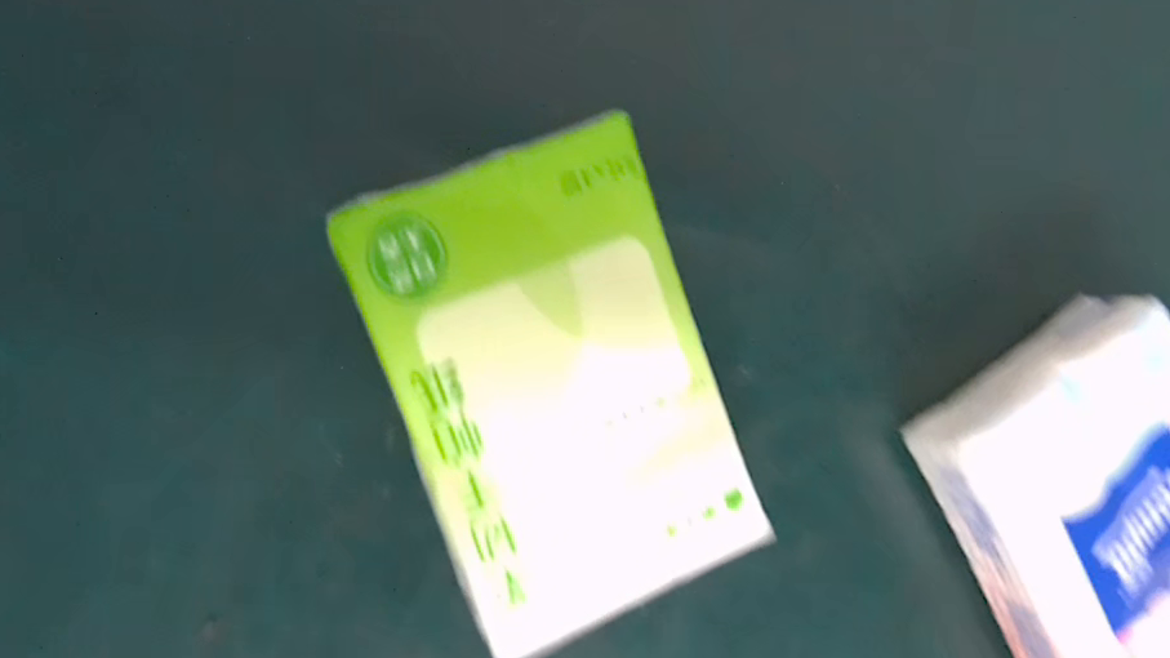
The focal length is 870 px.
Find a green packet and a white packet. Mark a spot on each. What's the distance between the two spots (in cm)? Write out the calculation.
Green packet: pixel (548, 387), depth ≈ 14.0 cm
White packet: pixel (1103, 536), depth ≈ 16.4 cm
Difference in the image plane ≈ 10.5 cm
Depth difference = 16.4 - 14.0 = 2.4 cm
Straight-line distance = √(difference in the image plane² + depth difference²) = √(10.5² + 2.4²) = 10.8 cm
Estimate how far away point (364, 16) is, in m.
0.155
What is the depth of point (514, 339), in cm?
13.8
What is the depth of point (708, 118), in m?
0.170
